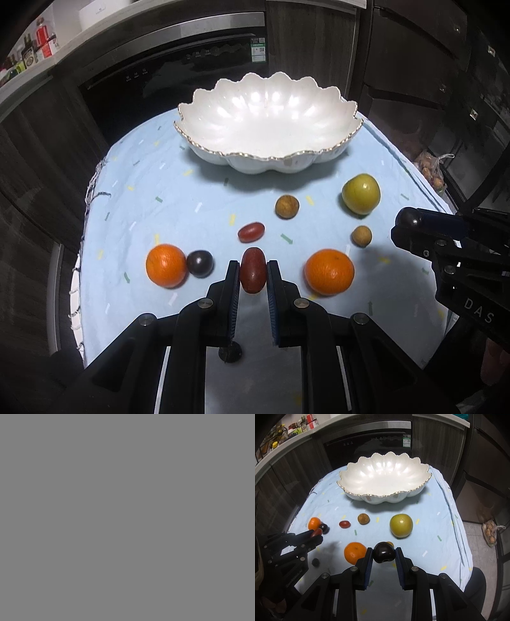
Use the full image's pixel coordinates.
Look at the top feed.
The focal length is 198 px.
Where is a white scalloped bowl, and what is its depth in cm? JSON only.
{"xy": [222, 111], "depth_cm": 33.1}
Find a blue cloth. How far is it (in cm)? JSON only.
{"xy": [153, 190], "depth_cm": 26.0}
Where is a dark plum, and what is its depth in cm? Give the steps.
Pixel: (199, 263)
Edge pixels: (186, 264), (214, 264)
Span in the image = 214 - 186 = 28 px
Real span ≈ 2.7 cm
Depth = focal length × real span / span in the image = 198 × 2.7 / 28 = 19.1 cm
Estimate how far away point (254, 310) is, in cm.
17.0
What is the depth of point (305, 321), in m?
0.065
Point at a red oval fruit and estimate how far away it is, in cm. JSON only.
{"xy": [253, 270], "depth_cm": 11.1}
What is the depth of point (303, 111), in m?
0.329
